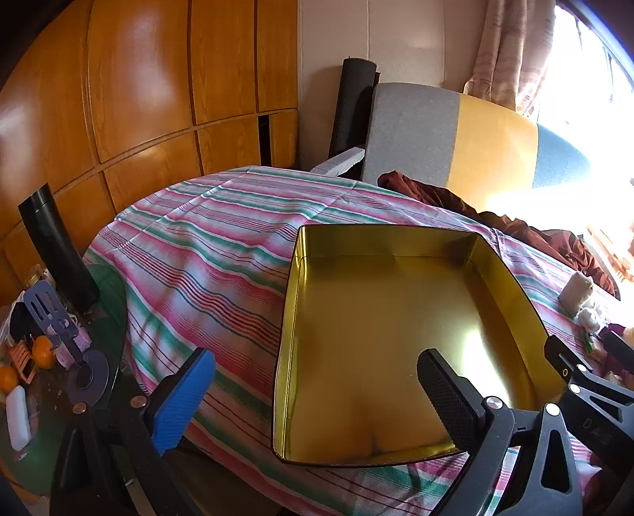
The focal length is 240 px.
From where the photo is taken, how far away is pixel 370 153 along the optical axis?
3.123ft

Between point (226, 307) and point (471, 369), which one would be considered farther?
point (226, 307)

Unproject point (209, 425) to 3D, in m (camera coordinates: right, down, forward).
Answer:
(-0.094, 0.131, 0.172)

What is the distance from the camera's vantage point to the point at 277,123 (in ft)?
3.501

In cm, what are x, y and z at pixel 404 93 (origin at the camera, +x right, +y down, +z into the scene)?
(38.0, -79.0, 76.8)

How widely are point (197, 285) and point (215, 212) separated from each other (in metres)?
0.233

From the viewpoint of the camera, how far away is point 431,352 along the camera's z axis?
9.5 cm

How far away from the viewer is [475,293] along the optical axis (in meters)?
0.286

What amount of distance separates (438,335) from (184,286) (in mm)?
320

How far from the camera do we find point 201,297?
288mm

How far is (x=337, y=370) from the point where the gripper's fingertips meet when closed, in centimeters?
10.3

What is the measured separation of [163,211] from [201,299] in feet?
1.197

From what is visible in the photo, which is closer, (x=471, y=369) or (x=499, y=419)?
(x=499, y=419)

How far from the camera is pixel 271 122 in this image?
1016 millimetres

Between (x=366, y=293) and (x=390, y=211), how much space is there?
0.237m

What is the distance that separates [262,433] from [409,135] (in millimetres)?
1076

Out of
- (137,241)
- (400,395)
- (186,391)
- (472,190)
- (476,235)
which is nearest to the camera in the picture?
(186,391)

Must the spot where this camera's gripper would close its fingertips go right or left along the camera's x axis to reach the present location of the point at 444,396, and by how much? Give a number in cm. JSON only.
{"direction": "right", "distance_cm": 5.1}

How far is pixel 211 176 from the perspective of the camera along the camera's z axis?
26.54 inches

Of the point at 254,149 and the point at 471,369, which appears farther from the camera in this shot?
the point at 254,149

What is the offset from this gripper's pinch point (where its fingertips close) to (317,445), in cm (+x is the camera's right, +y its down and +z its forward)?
(0.2, 10.1, 3.4)

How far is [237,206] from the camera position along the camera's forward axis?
49.1 centimetres

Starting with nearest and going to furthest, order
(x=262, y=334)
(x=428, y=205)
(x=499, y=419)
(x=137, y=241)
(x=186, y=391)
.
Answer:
1. (x=499, y=419)
2. (x=186, y=391)
3. (x=262, y=334)
4. (x=137, y=241)
5. (x=428, y=205)

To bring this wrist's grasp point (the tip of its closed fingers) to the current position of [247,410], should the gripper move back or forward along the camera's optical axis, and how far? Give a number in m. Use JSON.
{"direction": "forward", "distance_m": 0.055}

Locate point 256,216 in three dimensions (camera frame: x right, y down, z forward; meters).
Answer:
(-0.113, -0.118, 0.452)

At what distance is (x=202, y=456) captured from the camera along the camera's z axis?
0.152 meters

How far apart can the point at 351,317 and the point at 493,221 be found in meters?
0.455
